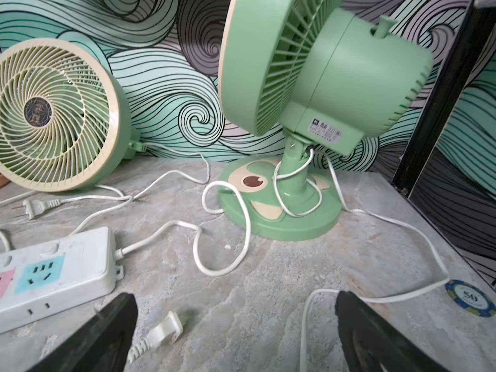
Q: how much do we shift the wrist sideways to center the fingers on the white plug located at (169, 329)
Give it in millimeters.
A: 57 mm to the left
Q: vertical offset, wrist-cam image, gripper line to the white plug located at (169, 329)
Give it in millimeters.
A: 109 mm down
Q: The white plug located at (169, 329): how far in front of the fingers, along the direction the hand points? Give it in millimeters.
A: about 52 mm
